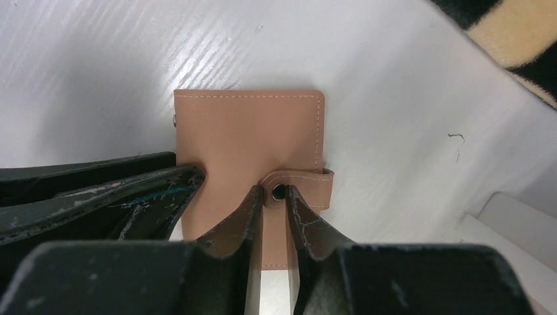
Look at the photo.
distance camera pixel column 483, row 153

162mm

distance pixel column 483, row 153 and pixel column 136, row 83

198mm

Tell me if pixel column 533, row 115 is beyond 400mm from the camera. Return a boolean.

false

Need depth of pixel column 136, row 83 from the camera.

151mm

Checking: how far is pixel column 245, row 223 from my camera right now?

92mm

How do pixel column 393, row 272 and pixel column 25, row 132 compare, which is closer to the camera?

pixel column 393, row 272

